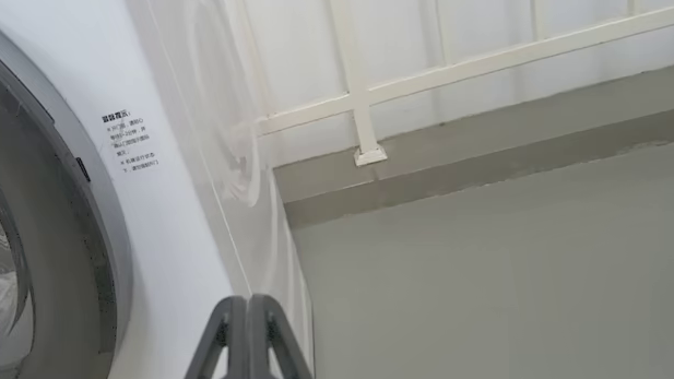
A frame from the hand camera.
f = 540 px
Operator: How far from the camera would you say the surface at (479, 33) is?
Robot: 55.3 inches
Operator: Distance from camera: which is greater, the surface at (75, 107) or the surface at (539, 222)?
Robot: The surface at (539, 222)
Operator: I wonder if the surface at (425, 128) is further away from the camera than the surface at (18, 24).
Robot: Yes
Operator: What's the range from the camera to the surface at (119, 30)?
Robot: 14.3 inches
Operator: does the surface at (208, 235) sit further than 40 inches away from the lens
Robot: No
